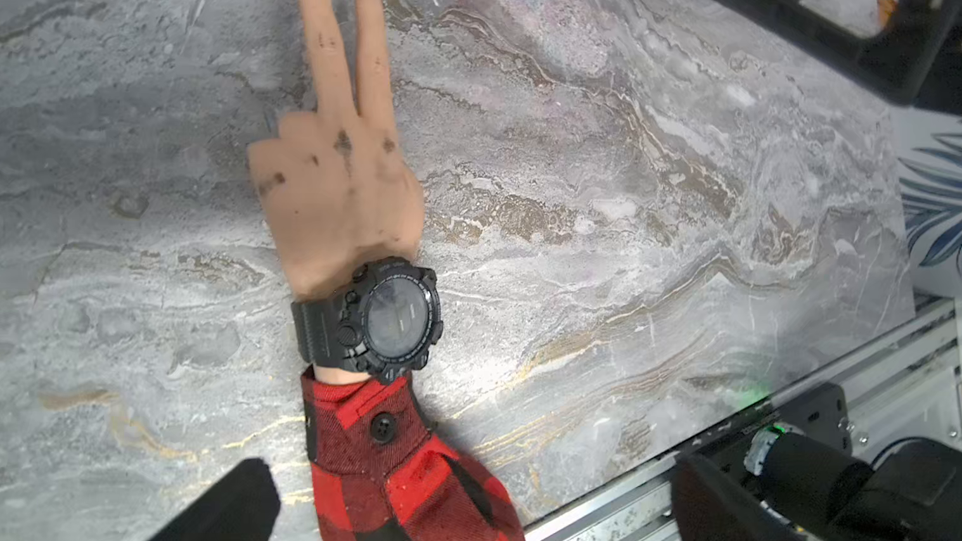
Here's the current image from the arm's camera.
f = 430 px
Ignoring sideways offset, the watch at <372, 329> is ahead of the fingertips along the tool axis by nine centimetres.
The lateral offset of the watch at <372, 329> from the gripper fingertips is five centimetres left.
